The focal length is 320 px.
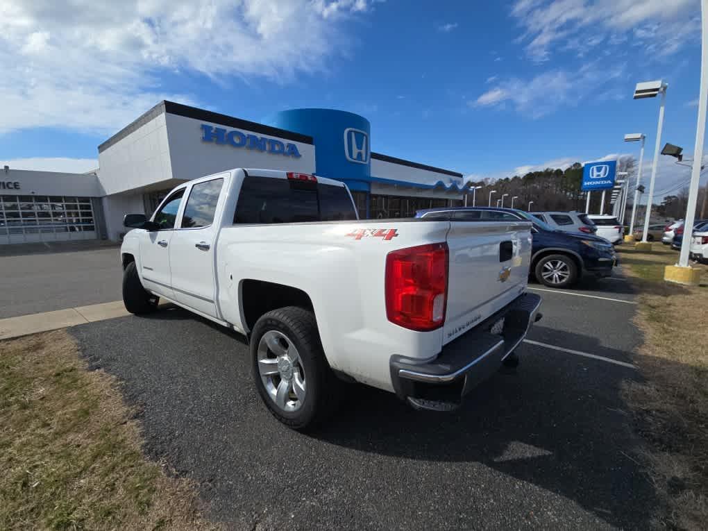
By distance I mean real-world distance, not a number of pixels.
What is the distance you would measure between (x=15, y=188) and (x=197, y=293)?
26.4 metres

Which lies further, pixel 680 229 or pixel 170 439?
pixel 680 229

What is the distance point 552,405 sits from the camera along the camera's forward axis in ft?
8.79

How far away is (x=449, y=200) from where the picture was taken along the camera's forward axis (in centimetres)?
4184

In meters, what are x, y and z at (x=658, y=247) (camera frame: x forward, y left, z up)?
(18.11, -17.39, 1.03)

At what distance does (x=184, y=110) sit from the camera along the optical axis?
14727mm

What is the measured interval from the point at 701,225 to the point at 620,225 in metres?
4.02

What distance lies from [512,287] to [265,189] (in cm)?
256

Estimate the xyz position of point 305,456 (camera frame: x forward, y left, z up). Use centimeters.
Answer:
(210, 32, -126)

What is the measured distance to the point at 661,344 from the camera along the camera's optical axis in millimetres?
3877

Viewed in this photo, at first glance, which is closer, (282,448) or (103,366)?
(282,448)

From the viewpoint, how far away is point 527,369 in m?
3.30

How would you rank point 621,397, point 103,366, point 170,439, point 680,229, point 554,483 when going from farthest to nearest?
point 680,229, point 103,366, point 621,397, point 170,439, point 554,483

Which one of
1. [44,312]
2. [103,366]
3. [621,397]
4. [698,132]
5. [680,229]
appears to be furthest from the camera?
[680,229]

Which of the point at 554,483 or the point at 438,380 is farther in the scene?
the point at 554,483

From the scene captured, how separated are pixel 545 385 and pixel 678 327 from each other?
314cm

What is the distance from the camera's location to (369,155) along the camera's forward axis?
22766mm

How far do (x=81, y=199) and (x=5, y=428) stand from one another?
27.7 meters

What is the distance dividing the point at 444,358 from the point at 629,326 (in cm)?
450

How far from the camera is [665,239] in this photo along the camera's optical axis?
19.4 m

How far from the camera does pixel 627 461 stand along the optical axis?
2049 millimetres

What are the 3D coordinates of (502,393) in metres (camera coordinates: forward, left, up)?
(2.86, -1.34, -1.16)

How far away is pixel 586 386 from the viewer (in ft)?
9.79
